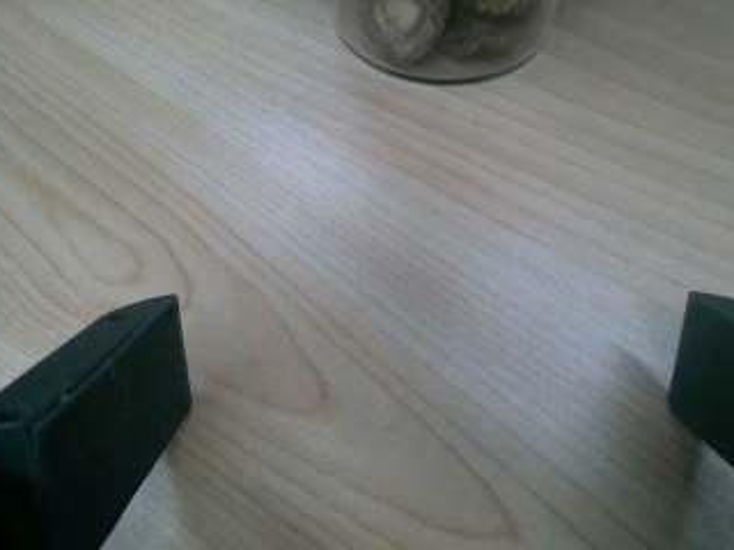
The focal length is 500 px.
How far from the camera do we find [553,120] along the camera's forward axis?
0.351 ft

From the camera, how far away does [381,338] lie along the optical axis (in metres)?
0.085

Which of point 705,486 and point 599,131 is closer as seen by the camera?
point 705,486

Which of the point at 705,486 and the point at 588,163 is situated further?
the point at 588,163

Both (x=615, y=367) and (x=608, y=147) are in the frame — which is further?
(x=608, y=147)

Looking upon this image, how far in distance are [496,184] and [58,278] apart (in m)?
0.085

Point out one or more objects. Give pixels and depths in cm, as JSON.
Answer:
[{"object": "jar", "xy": [446, 28], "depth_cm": 10.5}]

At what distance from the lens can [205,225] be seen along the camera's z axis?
0.316 ft

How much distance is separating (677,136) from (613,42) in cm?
3.1

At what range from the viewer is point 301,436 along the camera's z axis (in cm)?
7.8

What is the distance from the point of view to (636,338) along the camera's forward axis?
3.27 inches

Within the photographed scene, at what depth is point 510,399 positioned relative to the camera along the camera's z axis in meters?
0.079

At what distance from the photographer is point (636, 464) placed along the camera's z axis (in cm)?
7.4

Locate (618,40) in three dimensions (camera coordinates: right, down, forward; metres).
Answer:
(0.061, -0.057, 0.119)

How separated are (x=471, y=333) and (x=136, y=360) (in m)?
0.052

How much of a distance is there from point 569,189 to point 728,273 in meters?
0.032

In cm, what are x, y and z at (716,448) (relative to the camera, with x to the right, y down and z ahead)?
(4.5, 2.2, 6.2)

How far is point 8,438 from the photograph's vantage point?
43 millimetres
